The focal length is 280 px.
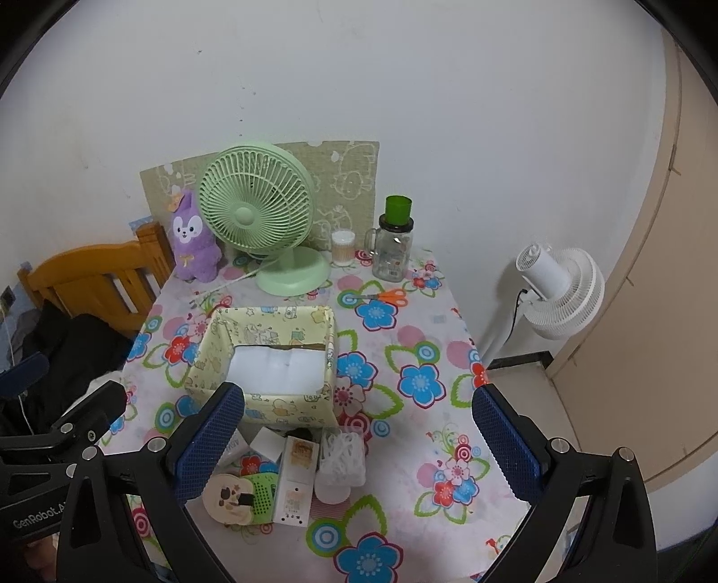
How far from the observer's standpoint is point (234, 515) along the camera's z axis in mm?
254

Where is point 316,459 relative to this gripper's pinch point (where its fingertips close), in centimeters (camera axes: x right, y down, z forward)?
(-5.5, 16.3, 19.3)

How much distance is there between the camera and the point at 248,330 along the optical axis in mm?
429

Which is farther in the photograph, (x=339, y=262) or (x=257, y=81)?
(x=339, y=262)

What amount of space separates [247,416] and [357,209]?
0.52 meters

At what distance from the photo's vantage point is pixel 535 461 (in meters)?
0.06

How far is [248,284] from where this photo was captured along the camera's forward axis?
0.60 m

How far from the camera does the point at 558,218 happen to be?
68.0 cm

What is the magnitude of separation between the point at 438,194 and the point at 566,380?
119.8cm

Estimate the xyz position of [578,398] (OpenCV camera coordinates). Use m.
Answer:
(1.119, 0.463, 1.005)

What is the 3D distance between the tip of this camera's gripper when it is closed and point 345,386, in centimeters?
31.3

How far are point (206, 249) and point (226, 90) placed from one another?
14.59 inches

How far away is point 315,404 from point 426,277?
16.92 inches

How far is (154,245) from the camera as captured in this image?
1.871 feet

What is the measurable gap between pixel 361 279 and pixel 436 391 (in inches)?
12.10

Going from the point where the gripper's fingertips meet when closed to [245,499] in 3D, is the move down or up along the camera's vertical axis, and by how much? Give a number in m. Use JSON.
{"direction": "down", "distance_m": 0.213}

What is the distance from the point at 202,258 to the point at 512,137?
81.2 centimetres

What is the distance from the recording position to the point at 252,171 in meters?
0.35

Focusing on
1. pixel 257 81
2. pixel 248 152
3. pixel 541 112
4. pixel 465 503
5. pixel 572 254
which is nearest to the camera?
pixel 465 503

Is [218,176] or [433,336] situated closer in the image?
[218,176]

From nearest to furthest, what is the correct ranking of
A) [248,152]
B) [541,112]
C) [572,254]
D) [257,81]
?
[248,152]
[257,81]
[541,112]
[572,254]

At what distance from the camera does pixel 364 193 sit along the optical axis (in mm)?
615

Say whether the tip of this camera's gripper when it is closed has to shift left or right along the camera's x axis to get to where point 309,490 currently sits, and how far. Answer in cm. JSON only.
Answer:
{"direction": "left", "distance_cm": 6.1}

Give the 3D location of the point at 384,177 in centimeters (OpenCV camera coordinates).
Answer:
(6.4, -30.2, 59.1)

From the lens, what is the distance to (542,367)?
128.9 cm

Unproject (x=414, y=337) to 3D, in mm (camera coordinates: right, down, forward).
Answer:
(107, 57, 504)

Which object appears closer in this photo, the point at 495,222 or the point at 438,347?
the point at 438,347
